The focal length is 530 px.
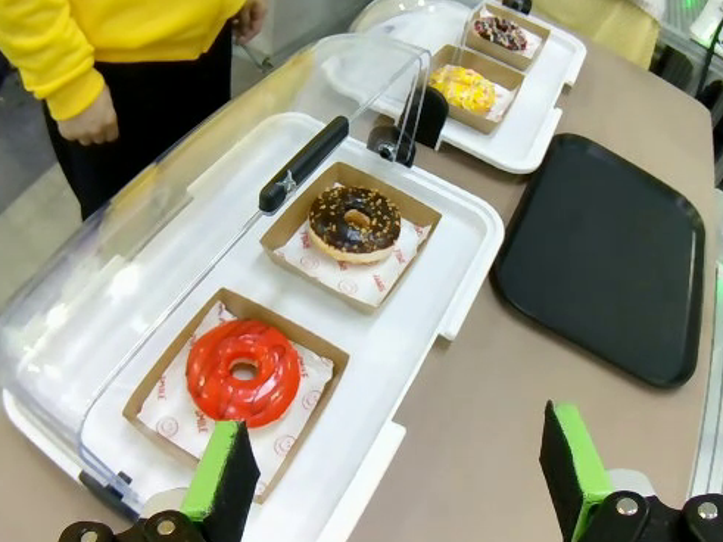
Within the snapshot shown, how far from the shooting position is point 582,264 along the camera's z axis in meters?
0.581

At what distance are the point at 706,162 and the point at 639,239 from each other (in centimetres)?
30.7

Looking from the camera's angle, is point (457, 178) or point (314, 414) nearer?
point (314, 414)

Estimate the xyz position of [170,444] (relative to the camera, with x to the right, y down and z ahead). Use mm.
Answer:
(-148, 134, 381)

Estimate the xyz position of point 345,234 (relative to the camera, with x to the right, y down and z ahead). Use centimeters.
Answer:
(-1.6, -3.5, 51.3)

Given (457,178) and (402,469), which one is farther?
(457,178)

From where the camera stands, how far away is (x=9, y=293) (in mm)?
1460

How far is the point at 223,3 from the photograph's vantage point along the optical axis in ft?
2.191

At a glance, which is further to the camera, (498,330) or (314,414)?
(498,330)

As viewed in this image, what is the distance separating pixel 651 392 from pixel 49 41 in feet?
2.566

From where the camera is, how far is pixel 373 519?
1.280 feet

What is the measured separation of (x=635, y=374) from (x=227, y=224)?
43.4 cm

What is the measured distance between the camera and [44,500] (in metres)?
0.349

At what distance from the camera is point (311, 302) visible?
0.493m

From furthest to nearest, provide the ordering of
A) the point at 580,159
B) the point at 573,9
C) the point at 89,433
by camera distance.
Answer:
the point at 573,9 > the point at 580,159 > the point at 89,433

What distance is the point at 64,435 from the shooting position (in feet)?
0.778

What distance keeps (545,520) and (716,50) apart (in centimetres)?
174.6

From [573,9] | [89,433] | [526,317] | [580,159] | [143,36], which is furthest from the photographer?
[573,9]

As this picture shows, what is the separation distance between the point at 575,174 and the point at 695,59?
4.011 feet

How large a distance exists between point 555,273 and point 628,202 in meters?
0.200

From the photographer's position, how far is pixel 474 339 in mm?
503

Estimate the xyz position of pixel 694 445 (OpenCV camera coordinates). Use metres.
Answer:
(0.349, 0.184, 0.464)

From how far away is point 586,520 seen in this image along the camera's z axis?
0.317ft
